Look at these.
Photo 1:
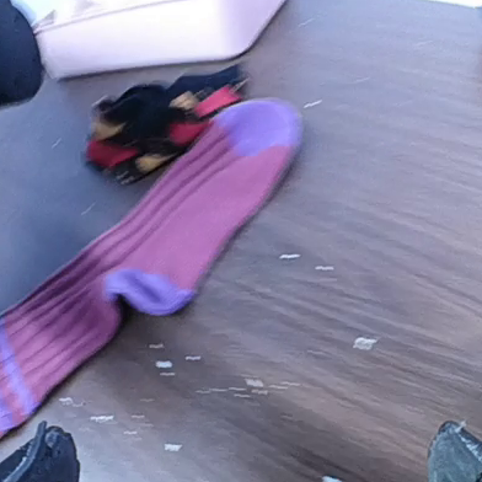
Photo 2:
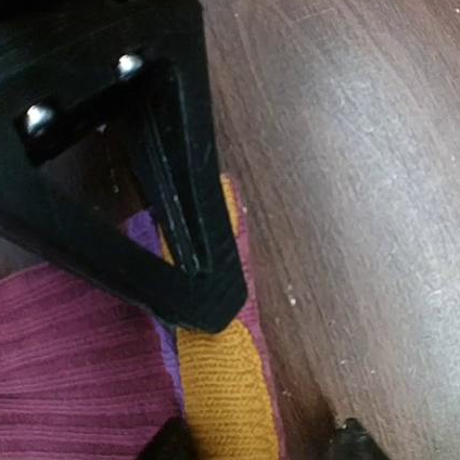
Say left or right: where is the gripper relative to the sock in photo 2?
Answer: Right.
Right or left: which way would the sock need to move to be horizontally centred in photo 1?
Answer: Right.
